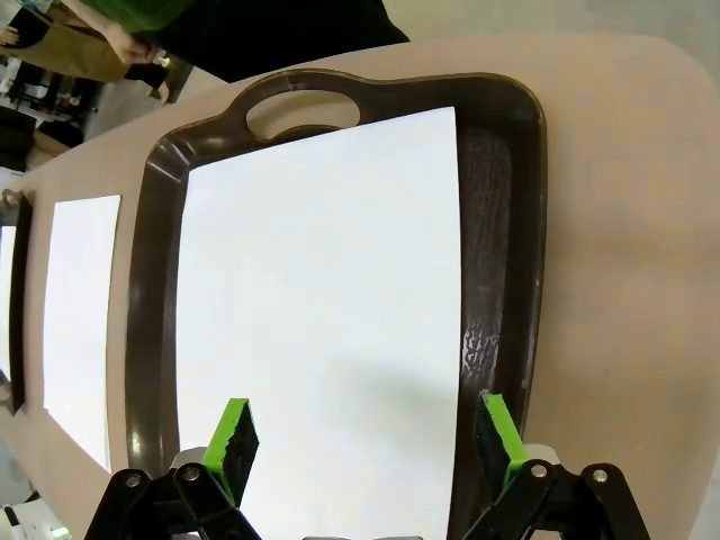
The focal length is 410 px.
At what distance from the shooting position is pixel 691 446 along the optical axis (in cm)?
13.5

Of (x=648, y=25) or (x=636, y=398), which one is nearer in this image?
(x=636, y=398)

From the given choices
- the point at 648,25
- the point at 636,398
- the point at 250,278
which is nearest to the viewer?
the point at 636,398

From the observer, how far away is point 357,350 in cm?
21.3

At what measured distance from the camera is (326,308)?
8.79 inches

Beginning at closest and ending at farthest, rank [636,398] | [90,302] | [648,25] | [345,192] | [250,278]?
1. [636,398]
2. [345,192]
3. [250,278]
4. [90,302]
5. [648,25]

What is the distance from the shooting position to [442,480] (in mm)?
186

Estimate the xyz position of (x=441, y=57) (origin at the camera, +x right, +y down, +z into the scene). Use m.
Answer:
(0.045, -0.129, 0.204)

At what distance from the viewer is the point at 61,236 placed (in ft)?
1.41

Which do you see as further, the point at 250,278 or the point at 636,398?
the point at 250,278

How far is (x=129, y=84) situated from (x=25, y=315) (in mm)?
2243

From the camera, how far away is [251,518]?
24.5 cm

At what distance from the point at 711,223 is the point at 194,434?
0.35 m

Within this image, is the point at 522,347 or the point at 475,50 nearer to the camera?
the point at 522,347

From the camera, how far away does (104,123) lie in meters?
2.19

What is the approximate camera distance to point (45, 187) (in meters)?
0.49

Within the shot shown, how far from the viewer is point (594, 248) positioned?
167mm

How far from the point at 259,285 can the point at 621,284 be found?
0.664 feet

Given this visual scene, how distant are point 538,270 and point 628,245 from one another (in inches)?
2.08

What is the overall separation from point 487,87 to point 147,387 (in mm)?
315

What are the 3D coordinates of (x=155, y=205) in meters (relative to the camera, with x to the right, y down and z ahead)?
(-0.162, -0.062, 0.288)

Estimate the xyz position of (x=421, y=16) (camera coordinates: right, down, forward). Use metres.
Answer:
(0.205, -0.925, 1.182)

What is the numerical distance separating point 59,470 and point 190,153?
52.2 centimetres
